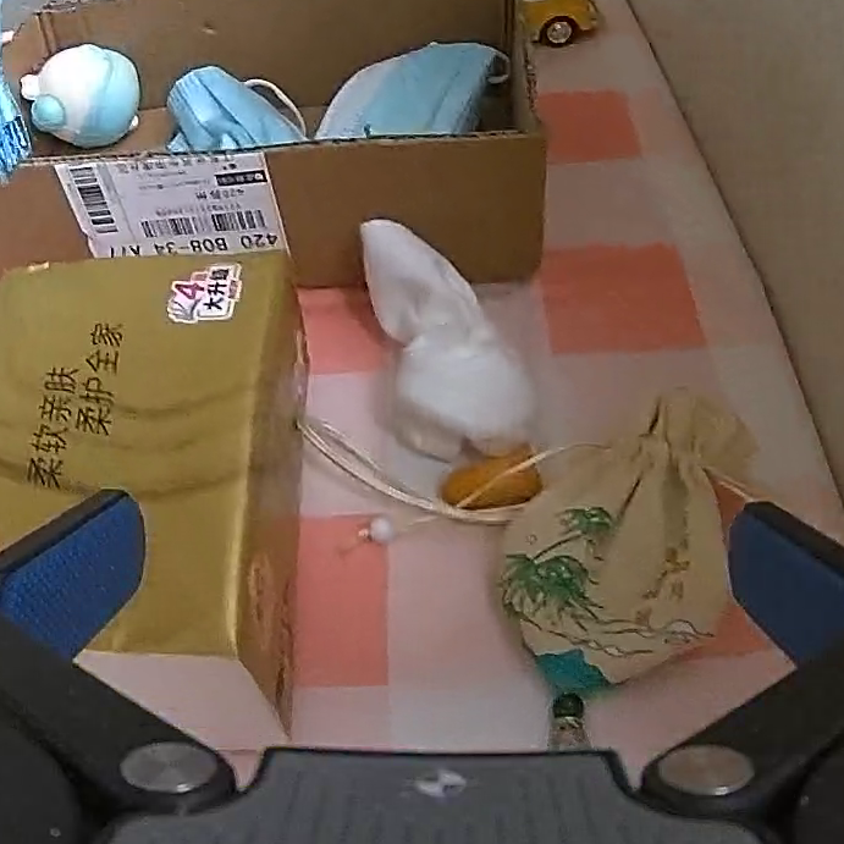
Query: Looking at a transparency of this image from the side where it reads correctly, is the beige drawstring pouch at pixel column 629, row 556 to the right or left? Answer in JSON.
Result: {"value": "right"}
Query: Turning the camera which way, right or left, would fail to move the gold tissue pack at pixel column 131, row 411 toward the centre of the frame? Answer in JSON.
Result: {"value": "right"}
Query: Which way would a fan aimed from the beige drawstring pouch at pixel column 629, row 556 at the gold tissue pack at pixel column 131, row 411 push the air, right or left as seen by the camera? Answer in JSON.
Result: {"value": "left"}
Query: If you swept your eyes down from the top edge of the picture, which of the gold tissue pack at pixel column 131, row 411 or the round blue toy at pixel column 87, row 93 would you come to first? Answer in JSON.
Result: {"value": "the round blue toy"}
Query: Which side border of the image, left or right, has more space between it and the yellow toy car at pixel column 550, row 0? Answer in JSON.
Result: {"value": "left"}
Query: With two side-by-side cameras at this spot, which would have the bigger pixel offset between views: the gold tissue pack at pixel column 131, row 411 or the round blue toy at pixel column 87, row 93? Answer in JSON.
Result: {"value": "the gold tissue pack"}
